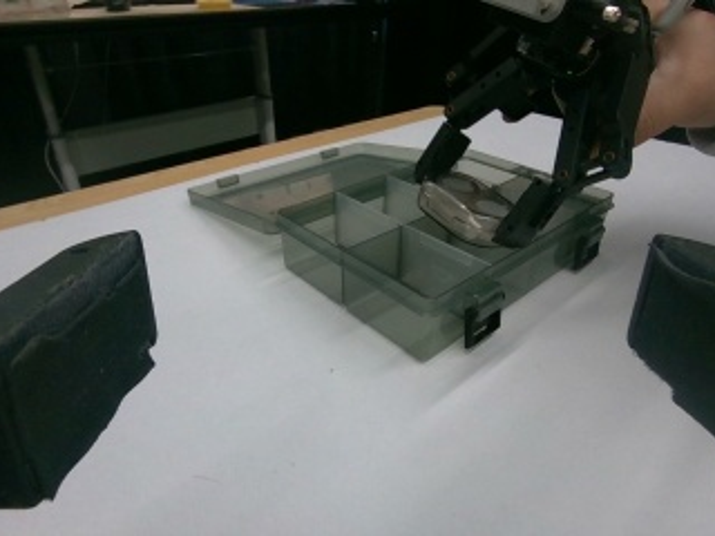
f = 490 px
Can you tell how far the case at (465, 206) is from the camera? Use inches. Format: JSON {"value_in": 11}
Given the spot at (262, 68) and the spot at (222, 291), return the one farther from the camera. Format: JSON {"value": "spot at (262, 68)"}
Depth of the spot at (217, 329) from the viewer? Use inches. Format: JSON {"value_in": 11}
At what distance from the camera does the spot at (485, 266) appear? Use inches. Format: JSON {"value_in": 10}
What's the distance to the spot at (499, 318) from the camera position? Use inches. Format: JSON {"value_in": 10}
How far away does the spot at (557, 438) sit from the point where this was shot? Use inches. Format: JSON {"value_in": 8}
Give the depth of the spot at (264, 342) relative to the camera. Use inches. Format: JSON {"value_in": 10}
Judging from the image, how far is the case at (465, 206) from the spot at (264, 342)? Use inches. Format: JSON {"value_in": 5}
